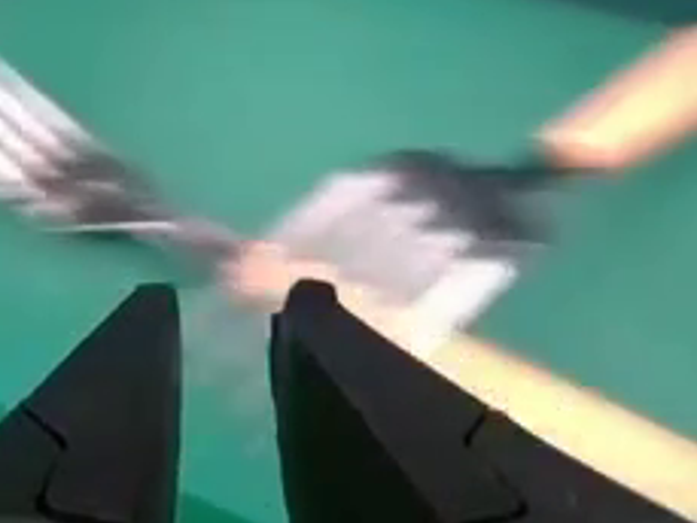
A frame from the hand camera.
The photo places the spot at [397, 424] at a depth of 76 millimeters.
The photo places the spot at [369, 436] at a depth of 76 millimeters.
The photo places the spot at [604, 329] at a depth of 216 millimeters.
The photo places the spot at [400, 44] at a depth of 259 millimeters.
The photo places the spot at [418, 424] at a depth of 77 millimeters.
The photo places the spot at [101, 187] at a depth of 215 millimeters.
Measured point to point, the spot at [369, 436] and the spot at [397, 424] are 2 millimeters apart.
